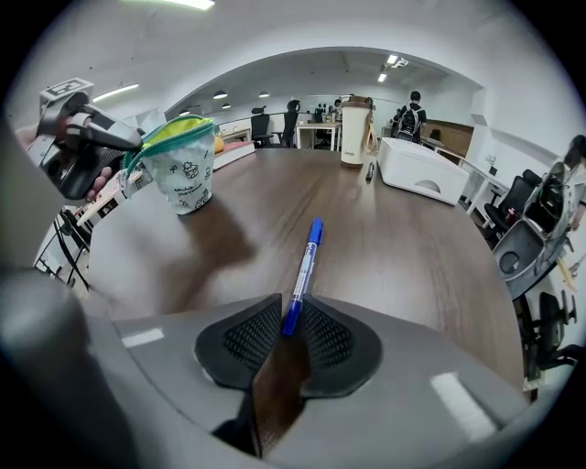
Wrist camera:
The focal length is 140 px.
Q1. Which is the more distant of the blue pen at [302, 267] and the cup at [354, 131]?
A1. the cup

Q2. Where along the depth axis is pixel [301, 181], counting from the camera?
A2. approximately 29.5 cm

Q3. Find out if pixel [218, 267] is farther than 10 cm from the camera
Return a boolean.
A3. true

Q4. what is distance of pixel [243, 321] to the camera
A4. approximately 6.6 cm

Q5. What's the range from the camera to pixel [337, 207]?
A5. approximately 21.6 cm

